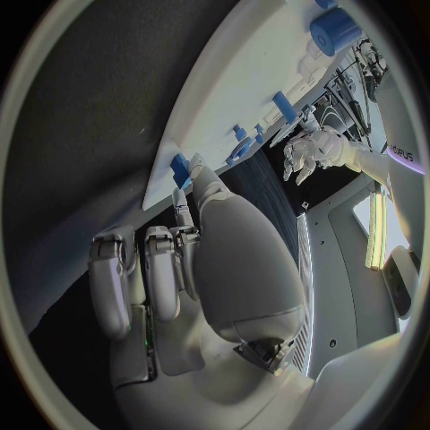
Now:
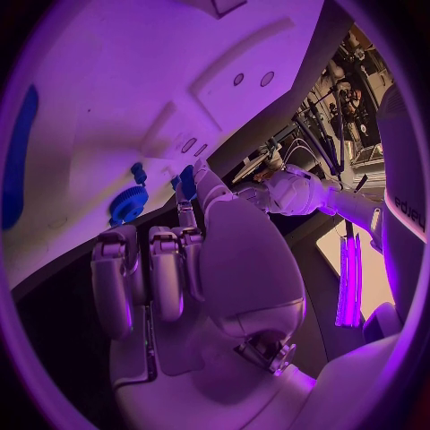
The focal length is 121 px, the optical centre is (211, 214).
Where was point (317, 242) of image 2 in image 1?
[354, 208]
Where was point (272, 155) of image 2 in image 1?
[307, 117]
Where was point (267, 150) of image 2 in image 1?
[302, 112]
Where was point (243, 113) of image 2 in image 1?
[296, 99]
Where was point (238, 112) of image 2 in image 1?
[294, 99]
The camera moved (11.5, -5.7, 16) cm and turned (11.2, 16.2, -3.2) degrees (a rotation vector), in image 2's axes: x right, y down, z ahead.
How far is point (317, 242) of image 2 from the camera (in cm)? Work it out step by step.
Same point in image 1: (354, 208)
Lens distortion: too large to triangulate
Depth by eye: about 170.3 cm
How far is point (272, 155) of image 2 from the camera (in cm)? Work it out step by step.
Same point in image 1: (307, 117)
Lens distortion: too large to triangulate
Depth by eye: about 120.2 cm
